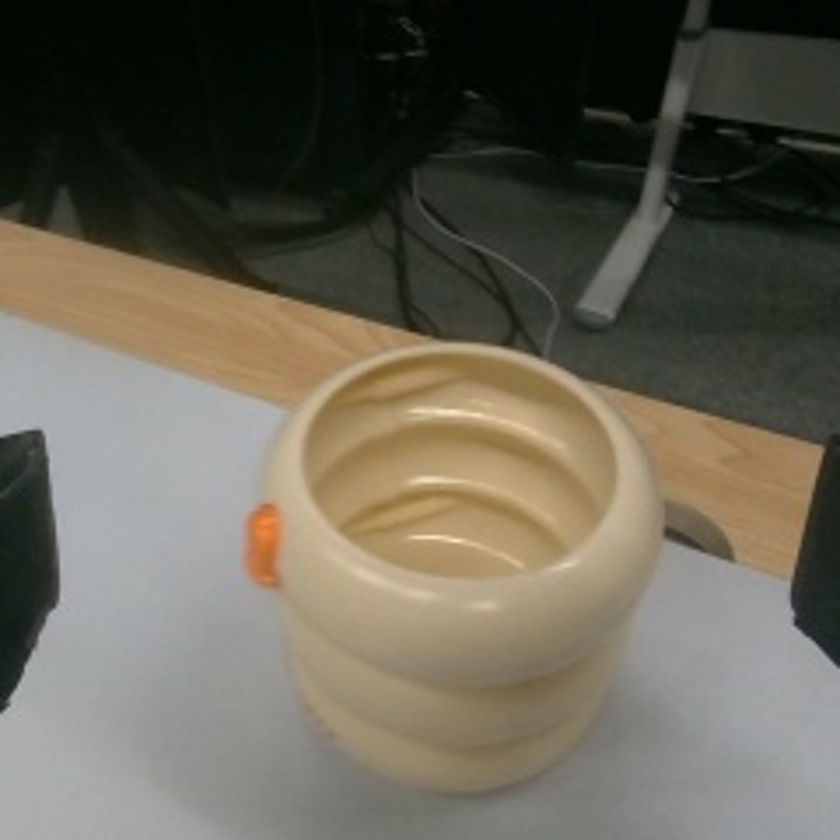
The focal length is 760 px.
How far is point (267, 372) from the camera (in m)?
0.401
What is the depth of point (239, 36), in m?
1.289
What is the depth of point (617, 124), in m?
1.904
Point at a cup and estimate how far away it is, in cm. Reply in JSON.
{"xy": [456, 516], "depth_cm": 23.9}
